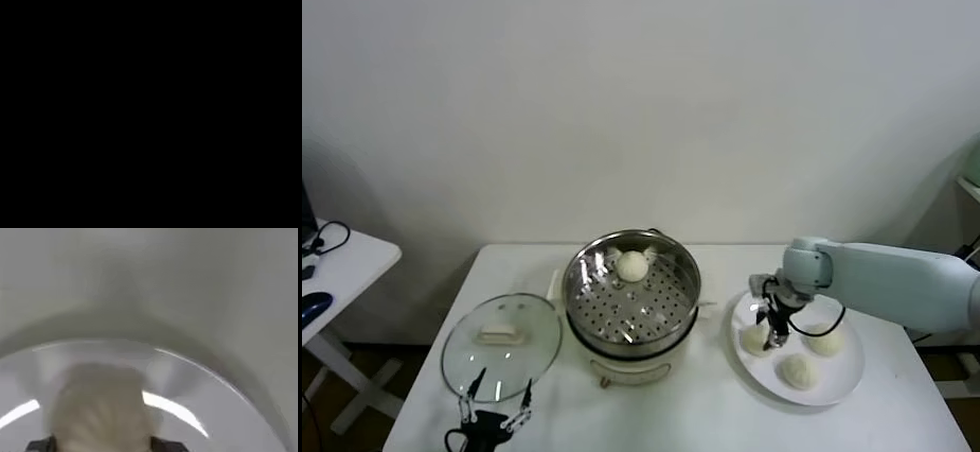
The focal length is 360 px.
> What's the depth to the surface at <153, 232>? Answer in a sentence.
It's roughly 0.284 metres from the lens.
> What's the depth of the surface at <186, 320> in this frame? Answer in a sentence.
I'd say 0.285 metres.
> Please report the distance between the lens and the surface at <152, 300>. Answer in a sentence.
Its depth is about 0.280 metres.
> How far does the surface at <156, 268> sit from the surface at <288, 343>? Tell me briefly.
Around 0.122 metres.
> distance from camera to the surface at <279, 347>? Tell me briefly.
0.303 metres.
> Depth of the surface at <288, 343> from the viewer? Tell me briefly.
0.306 metres or so.
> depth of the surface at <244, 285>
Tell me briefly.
About 0.300 metres from the camera.
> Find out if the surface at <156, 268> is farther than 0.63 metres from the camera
No.
